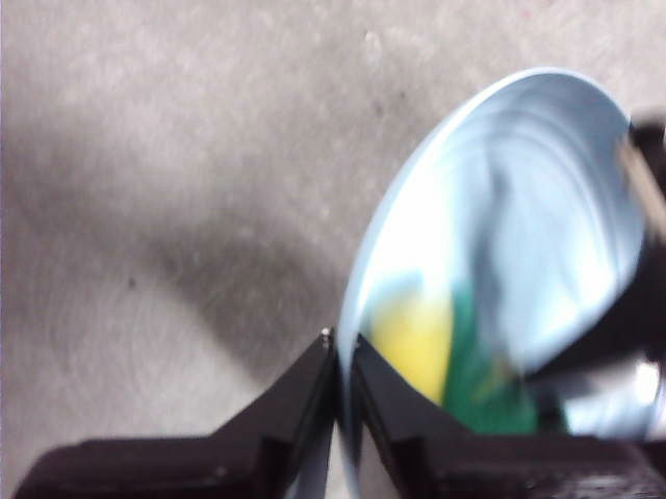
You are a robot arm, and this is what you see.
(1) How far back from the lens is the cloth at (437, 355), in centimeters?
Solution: Close to 15.7 centimeters.
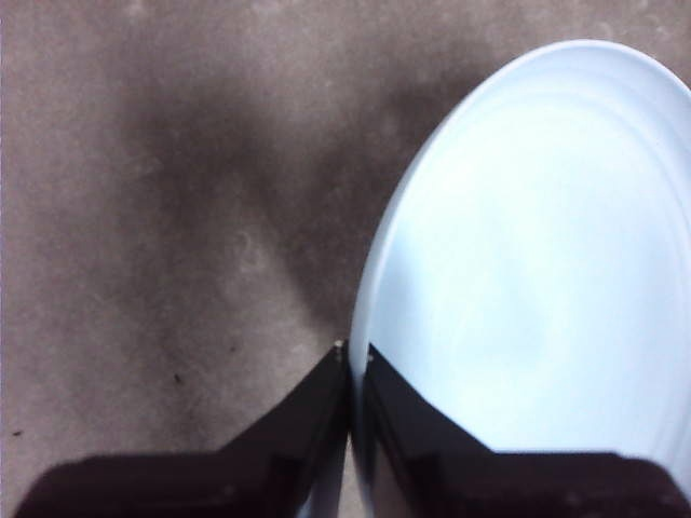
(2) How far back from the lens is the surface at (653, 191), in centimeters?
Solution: Close to 20.4 centimeters.
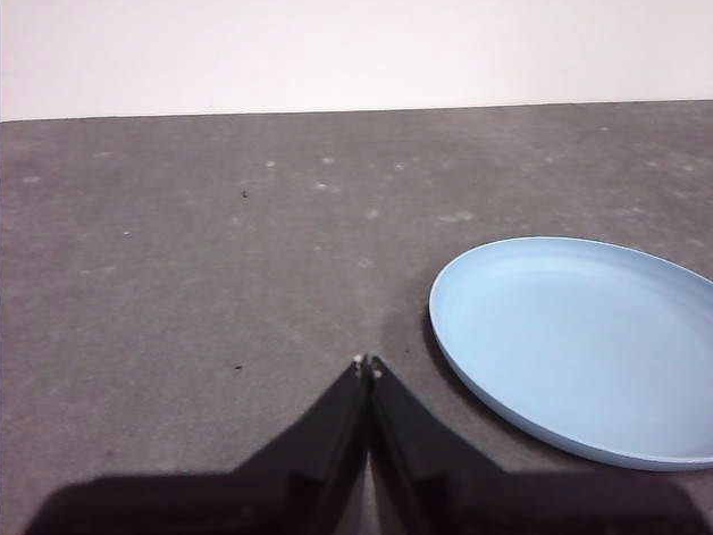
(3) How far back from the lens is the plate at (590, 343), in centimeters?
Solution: Close to 31.7 centimeters.
